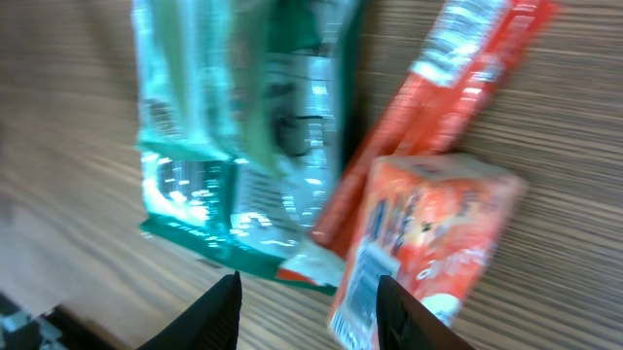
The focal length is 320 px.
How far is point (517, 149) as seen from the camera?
0.392 ft

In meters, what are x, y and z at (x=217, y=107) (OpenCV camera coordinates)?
(-0.036, -0.026, 0.124)

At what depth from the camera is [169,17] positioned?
115 mm

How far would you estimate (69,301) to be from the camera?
353mm

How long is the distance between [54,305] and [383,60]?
0.462 metres

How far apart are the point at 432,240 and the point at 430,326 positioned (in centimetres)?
3.9

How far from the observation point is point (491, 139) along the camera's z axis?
12.3 centimetres

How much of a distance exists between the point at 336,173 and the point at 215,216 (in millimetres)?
83

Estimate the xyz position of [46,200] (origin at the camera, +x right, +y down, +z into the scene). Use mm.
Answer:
(-264, 27, 314)

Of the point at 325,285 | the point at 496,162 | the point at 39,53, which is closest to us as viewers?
the point at 496,162

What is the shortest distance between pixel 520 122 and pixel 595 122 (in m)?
0.022

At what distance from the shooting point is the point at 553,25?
0.106 m

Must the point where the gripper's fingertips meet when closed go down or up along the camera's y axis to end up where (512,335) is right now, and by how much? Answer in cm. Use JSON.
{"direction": "down", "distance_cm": 3.7}

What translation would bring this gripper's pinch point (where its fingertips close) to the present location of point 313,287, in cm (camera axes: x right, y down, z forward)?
(0.3, 2.3, 6.8)

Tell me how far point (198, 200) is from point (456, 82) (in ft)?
0.486

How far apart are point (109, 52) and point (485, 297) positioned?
0.264 meters

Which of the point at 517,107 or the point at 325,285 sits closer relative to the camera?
the point at 517,107

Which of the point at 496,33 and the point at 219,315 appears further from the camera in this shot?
the point at 496,33

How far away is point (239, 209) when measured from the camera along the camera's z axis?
176 mm

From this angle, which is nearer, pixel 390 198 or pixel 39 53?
pixel 390 198

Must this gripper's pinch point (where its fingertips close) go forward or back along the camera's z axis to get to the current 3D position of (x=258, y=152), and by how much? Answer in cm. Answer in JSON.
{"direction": "forward", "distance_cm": 4.3}

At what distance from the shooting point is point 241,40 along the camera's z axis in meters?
0.114

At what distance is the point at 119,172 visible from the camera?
0.797 feet

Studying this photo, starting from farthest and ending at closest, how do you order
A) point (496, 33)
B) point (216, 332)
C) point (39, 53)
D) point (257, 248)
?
1. point (39, 53)
2. point (257, 248)
3. point (496, 33)
4. point (216, 332)

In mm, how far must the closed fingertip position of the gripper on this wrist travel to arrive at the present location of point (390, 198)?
40

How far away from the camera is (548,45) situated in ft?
0.353

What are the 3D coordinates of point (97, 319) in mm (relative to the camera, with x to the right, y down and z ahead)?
(-223, 154, 331)
